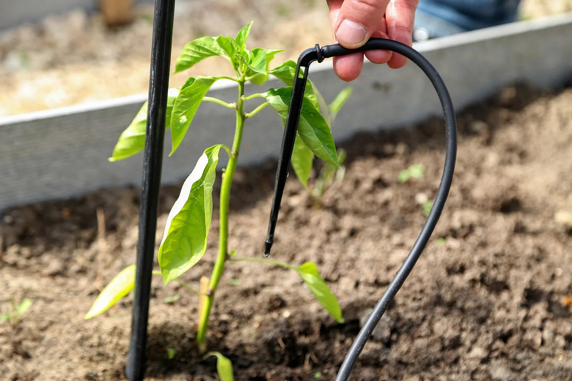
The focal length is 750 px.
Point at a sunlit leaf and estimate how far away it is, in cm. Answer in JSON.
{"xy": [189, 219], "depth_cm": 36.1}
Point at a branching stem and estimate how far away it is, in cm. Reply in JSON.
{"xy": [222, 222], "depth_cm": 42.7}
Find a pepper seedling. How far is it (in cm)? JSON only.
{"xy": [205, 174], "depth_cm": 36.6}
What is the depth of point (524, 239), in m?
0.595
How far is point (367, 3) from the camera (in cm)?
38.0
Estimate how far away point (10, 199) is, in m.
0.590
